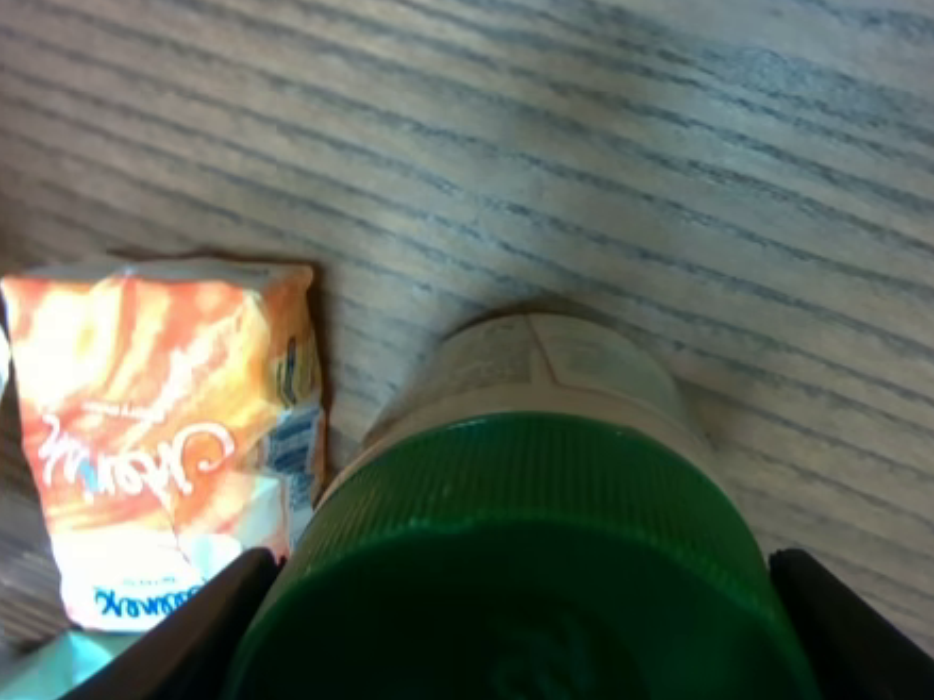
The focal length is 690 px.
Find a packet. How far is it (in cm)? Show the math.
Pixel: (169, 373)
Opposite edges: (27, 456), (317, 426)
Apparent span = sqrt((317 - 27)^2 + (456 - 426)^2) = 292 px
Actual span: about 5.4 cm
Distance from the camera = focal length * actual span / apparent span = 690 * 5.4 / 292 = 12.8 cm
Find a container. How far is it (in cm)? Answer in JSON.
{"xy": [522, 579], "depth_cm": 6.5}
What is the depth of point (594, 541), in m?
0.063
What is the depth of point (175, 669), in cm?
6.0
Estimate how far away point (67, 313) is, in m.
0.126
